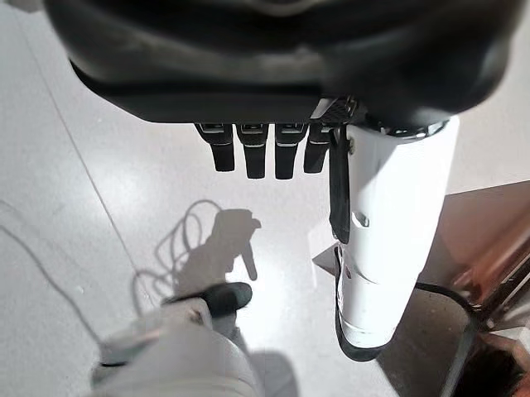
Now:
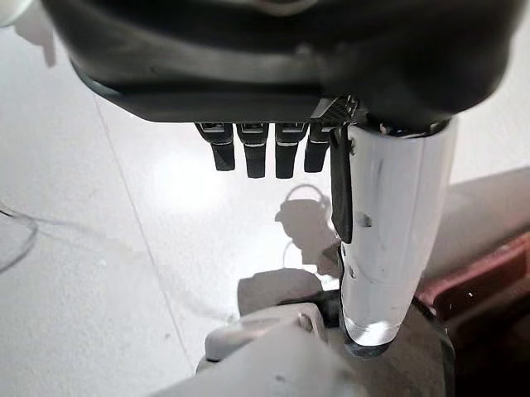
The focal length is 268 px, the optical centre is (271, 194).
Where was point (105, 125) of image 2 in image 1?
[70, 129]
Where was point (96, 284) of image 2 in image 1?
[71, 318]
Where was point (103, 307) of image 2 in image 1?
[83, 343]
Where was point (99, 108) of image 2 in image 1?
[61, 109]
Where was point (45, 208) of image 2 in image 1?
out of view
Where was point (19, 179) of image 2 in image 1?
out of view
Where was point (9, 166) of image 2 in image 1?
out of view
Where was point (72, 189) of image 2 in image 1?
[28, 206]
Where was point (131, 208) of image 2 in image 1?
[112, 227]
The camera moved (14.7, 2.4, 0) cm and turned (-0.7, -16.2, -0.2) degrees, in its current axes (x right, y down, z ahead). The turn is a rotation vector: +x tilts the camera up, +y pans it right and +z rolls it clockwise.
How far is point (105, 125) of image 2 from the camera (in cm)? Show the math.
In image 1: (70, 129)
Lens distortion: small
Without the rotation = (70, 129) rotated by (0.7, 16.2, 0.2) degrees = (170, 135)
Parallax in x = 170 - 105 = 65 px
Pixels from centre = 170 - 271 = -101 px
Depth = (focal length × move right - pixels from centre × move ahead) / parallax = (268 × 14.7 - (-101) × 0) / 65 = (3939.6 - 0) / 65 = 3939.6 / 65 = 60.6 cm
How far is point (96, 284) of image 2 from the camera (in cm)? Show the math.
In image 1: (71, 318)
Lens distortion: small
Without the rotation = (71, 318) rotated by (0.7, 16.2, 0.2) degrees = (171, 296)
Parallax in x = 171 - 96 = 75 px
Pixels from centre = 171 - 271 = -100 px
Depth = (focal length × move right - pixels from centre × move ahead) / parallax = (268 × 14.7 - (-100) × 0) / 75 = (3939.6 - 0) / 75 = 3939.6 / 75 = 52.5 cm
